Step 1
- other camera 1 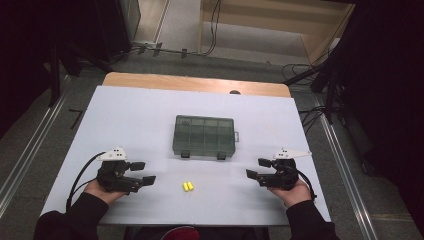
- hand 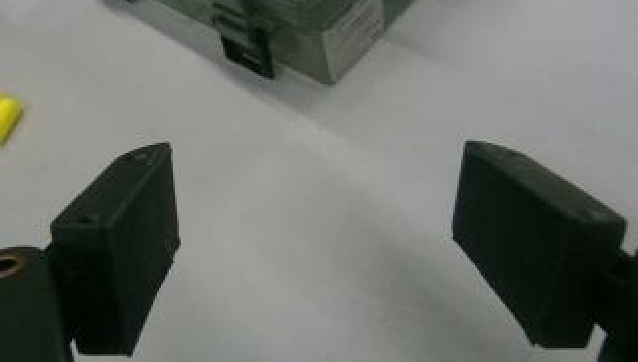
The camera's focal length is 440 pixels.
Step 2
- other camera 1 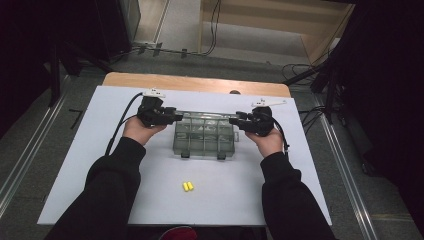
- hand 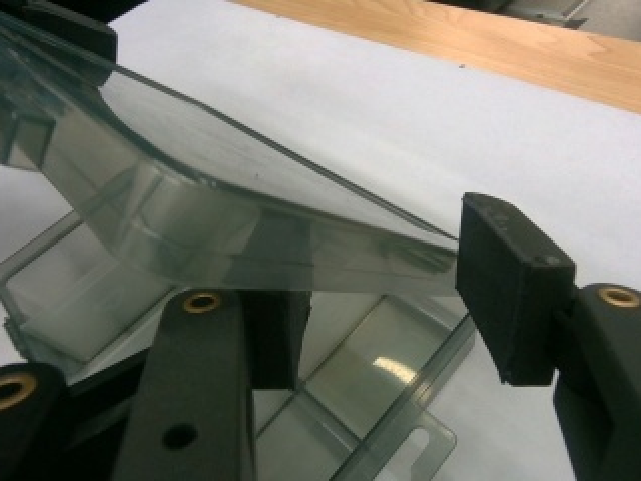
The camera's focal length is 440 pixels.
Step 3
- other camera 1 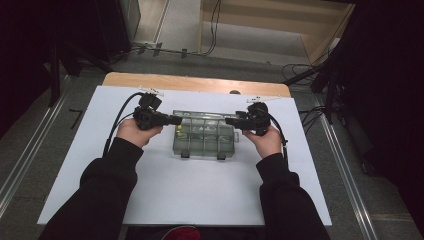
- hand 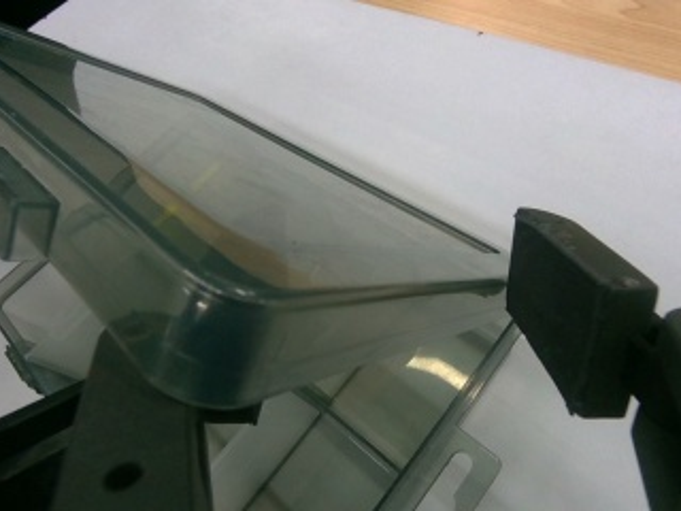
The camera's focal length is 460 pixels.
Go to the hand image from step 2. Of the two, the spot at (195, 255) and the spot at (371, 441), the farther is the spot at (371, 441).
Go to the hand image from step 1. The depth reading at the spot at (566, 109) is 157 millimeters.
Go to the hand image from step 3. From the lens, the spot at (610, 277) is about 73 millimeters away.
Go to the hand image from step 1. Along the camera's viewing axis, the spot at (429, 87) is 173 millimeters out.
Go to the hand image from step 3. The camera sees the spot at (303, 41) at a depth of 329 millimeters.
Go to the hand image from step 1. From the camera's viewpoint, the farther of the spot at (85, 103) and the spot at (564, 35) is the spot at (85, 103).
